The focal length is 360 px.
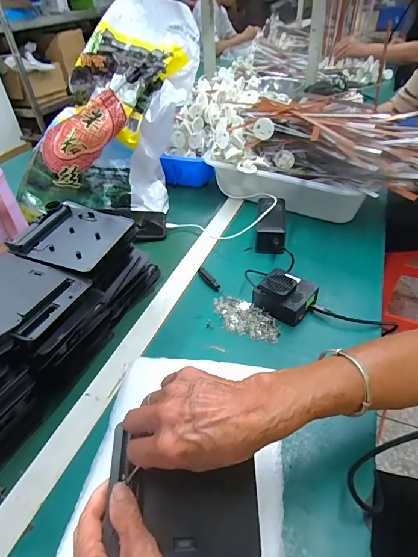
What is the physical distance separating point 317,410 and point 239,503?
128 mm

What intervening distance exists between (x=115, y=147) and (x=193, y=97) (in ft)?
1.121

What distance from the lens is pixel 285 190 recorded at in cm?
71.4

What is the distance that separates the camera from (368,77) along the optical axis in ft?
5.084

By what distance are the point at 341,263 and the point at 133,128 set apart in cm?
47.0

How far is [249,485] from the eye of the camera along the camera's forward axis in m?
0.338

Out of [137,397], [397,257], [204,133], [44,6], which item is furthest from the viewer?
[44,6]

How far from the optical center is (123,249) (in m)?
0.523

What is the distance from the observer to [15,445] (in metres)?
0.411

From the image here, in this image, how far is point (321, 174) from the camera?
69.7 cm

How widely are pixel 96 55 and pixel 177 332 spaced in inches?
22.33

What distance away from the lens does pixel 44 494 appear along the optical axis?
366 millimetres

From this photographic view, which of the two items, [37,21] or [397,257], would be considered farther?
[37,21]

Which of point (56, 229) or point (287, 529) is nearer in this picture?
point (287, 529)

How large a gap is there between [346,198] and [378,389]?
438 millimetres

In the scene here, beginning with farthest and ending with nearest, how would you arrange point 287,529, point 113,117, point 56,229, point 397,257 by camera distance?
point 397,257 → point 113,117 → point 56,229 → point 287,529

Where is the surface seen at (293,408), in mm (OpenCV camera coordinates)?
(65, 100, 276)

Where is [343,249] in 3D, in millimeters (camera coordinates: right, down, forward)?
(252, -55, 673)

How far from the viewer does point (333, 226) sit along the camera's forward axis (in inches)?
28.72

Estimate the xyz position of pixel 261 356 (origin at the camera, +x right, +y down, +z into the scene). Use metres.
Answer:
(0.070, 0.104, 0.478)

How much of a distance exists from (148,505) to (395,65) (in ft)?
6.450

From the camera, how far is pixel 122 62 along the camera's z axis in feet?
2.213
